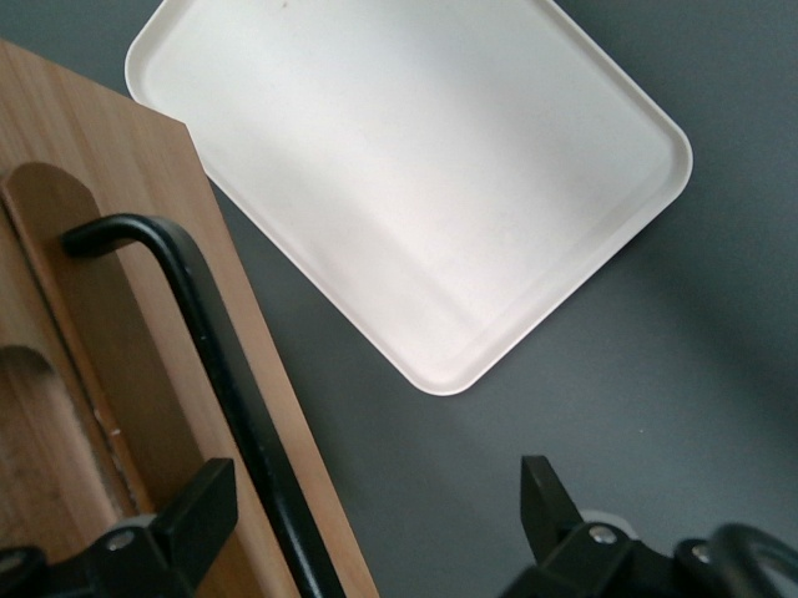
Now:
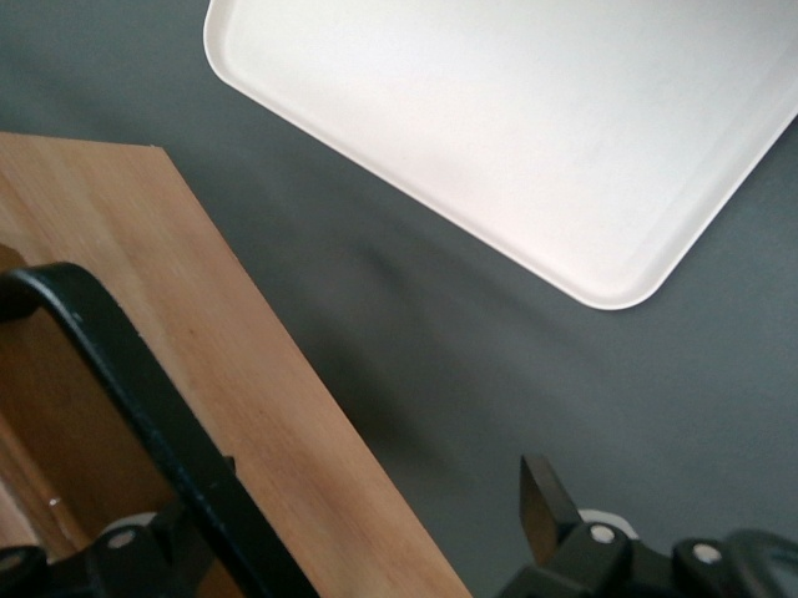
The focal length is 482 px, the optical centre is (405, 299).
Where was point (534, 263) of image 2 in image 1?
[381, 342]
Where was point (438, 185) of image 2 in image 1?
[316, 255]
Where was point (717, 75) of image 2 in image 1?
[542, 235]
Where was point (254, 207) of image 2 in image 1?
hidden
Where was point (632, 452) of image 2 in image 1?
[429, 516]
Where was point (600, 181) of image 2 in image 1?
[446, 289]
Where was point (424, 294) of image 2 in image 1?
[282, 346]
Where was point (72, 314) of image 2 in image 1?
moved
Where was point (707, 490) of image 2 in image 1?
[480, 555]
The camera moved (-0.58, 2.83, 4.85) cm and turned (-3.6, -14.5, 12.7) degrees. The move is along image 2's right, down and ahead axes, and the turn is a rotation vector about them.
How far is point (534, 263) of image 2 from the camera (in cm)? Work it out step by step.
Same point in image 1: (381, 342)
Lens distortion: small
With the camera's turn undone = (381, 342) rotated by (3.6, 14.5, -12.7) degrees = (510, 303)
Parallax in y = 303 − 263 = 40 px
Pixels from centre = 303 − 299 = 4 px
Depth = (focal length × move down − pixels from centre × move ahead) / parallax = (482 × 2.83 − 4 × 4.85) / 40 = (1364.06 − 19.4) / 40 = 1344.66 / 40 = 33.6 cm
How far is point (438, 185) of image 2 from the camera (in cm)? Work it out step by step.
Same point in image 1: (316, 255)
Lens distortion: small
With the camera's turn undone = (316, 255) rotated by (3.6, 14.5, -12.7) degrees = (427, 232)
Parallax in y = 232 − 185 = 47 px
Pixels from centre = 232 − 299 = -67 px
Depth = (focal length × move down − pixels from centre × move ahead) / parallax = (482 × 2.83 − (-67) × 4.85) / 47 = (1364.06 − (-324.95)) / 47 = 1689.01 / 47 = 35.9 cm
